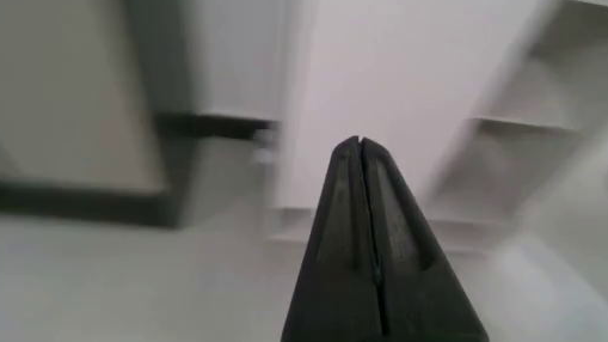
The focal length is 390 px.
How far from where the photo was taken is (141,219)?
30.22 inches

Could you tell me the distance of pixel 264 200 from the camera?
0.822m

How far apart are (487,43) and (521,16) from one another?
0.125 ft

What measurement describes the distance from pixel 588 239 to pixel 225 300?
23.82 inches

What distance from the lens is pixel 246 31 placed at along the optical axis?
0.676 m

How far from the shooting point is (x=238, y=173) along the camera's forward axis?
2.790 ft

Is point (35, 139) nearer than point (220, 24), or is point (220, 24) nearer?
point (35, 139)

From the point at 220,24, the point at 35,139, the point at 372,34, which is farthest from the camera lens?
the point at 220,24

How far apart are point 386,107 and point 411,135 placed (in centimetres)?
6.2

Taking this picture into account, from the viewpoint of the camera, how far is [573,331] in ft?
2.358

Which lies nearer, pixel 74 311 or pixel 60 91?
pixel 60 91

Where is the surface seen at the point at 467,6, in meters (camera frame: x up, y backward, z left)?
(0.154, -0.358, -0.153)

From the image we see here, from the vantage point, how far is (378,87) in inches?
17.20

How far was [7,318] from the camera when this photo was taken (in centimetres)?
66.0

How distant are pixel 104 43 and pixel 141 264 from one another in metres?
0.448

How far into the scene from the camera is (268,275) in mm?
733

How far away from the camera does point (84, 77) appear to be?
436 millimetres

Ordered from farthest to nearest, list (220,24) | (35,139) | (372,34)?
(220,24), (35,139), (372,34)

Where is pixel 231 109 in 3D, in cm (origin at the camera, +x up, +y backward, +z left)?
(12.5, -81.7, 14.9)

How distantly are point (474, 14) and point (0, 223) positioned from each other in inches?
33.21

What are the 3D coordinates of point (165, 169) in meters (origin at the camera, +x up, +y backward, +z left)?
(0.002, -0.598, 0.206)

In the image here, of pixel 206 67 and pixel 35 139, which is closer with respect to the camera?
pixel 35 139

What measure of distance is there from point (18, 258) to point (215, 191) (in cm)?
35.2
